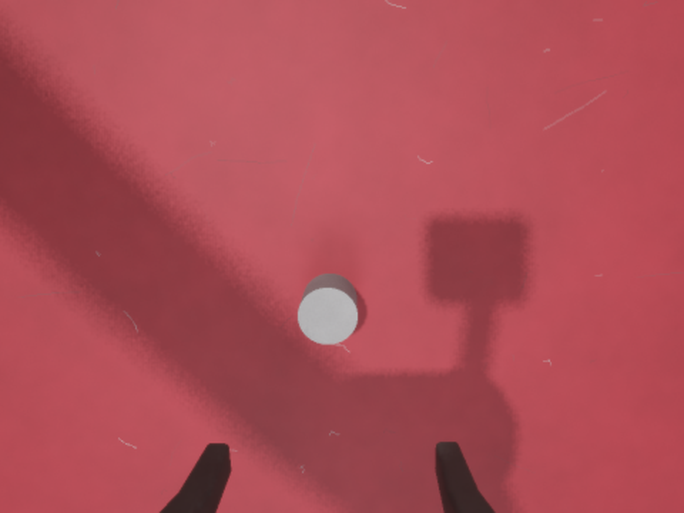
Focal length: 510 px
[request] hey which is further back, the spot at (584, 439) or the cap @ (328, 309)
Use a full sentence.
[reply] In terms of distance to the camera, between the spot at (584, 439) and the cap @ (328, 309) the larger belongs to the spot at (584, 439).
[request] hey which is further back, the spot at (603, 418) or the spot at (341, 299)
Use a full sentence.
[reply] In terms of distance to the camera, between the spot at (603, 418) and the spot at (341, 299) the larger belongs to the spot at (603, 418).
[request] hey which is further back, the spot at (355, 107) or the spot at (260, 488)
Use a full sentence.
[reply] In terms of distance to the camera, between the spot at (355, 107) and the spot at (260, 488) the larger belongs to the spot at (260, 488).
[request] How far does the spot at (275, 106) lie from the point of view of this shot? Use a full sentence.
[reply] The camera's distance to the spot at (275, 106) comes out to 24.7 centimetres.
[request] From the camera, how far is the spot at (37, 103)? Use a full sentence.
[reply] Judging by eye, the spot at (37, 103) is 24.9 centimetres from the camera.
